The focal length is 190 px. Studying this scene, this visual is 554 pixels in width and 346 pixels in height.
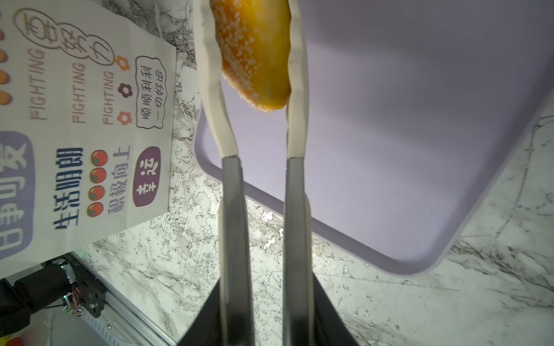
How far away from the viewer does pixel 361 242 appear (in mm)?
194

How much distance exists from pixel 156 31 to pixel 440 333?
1.447 ft

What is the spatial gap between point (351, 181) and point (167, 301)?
33.2 centimetres

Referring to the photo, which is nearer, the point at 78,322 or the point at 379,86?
the point at 379,86

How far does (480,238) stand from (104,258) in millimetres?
526

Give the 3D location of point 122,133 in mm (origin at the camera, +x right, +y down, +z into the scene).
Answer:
(-147, -30, 194)

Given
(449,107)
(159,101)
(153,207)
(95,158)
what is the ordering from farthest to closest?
(153,207) > (159,101) > (95,158) > (449,107)

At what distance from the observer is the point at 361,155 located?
0.600ft

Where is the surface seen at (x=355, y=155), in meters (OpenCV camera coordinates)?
(0.083, -0.010, 0.185)

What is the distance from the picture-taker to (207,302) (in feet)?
0.22

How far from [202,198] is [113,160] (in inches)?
4.11

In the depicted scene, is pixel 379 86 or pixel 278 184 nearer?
pixel 379 86

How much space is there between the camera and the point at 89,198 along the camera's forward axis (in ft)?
0.60

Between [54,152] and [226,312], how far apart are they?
183 mm

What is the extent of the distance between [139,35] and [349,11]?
0.674 ft

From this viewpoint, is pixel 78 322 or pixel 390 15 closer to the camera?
pixel 390 15

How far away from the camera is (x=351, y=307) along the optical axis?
0.21m

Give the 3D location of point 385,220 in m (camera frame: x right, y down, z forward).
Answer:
(0.110, 0.048, 0.183)

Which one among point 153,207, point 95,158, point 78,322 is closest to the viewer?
point 95,158

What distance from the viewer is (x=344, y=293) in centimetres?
21.0

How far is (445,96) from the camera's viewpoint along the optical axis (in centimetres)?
15.6

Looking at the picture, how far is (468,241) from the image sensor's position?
166mm

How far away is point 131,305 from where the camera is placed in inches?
13.57
